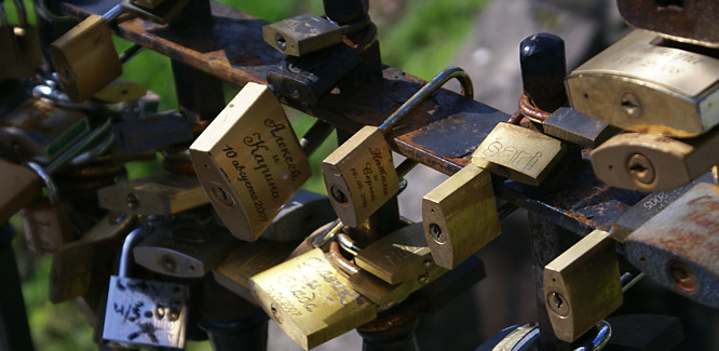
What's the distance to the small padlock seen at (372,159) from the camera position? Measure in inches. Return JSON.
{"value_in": 23.6}
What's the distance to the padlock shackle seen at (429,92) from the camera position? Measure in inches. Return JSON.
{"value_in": 24.5}
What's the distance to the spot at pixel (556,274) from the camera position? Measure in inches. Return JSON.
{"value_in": 21.0}
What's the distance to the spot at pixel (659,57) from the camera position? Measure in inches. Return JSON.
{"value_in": 19.6}
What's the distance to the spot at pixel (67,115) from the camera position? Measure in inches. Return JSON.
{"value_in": 32.2}
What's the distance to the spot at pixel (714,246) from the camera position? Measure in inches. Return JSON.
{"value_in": 19.9}
